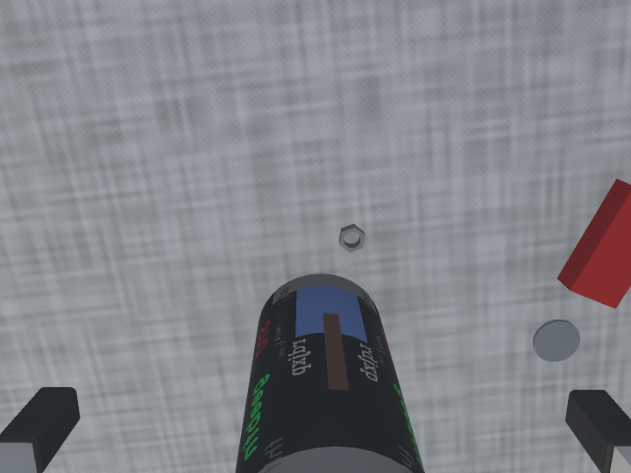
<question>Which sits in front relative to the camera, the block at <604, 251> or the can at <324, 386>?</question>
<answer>the can</answer>
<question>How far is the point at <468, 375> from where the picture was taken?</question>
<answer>25.6 cm</answer>
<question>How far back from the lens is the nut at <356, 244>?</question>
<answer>23.1 cm</answer>
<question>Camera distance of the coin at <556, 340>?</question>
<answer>24.9 cm</answer>
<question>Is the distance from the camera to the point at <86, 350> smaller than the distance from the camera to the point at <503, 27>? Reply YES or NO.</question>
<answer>NO</answer>
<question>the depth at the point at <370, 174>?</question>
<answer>22.4 cm</answer>
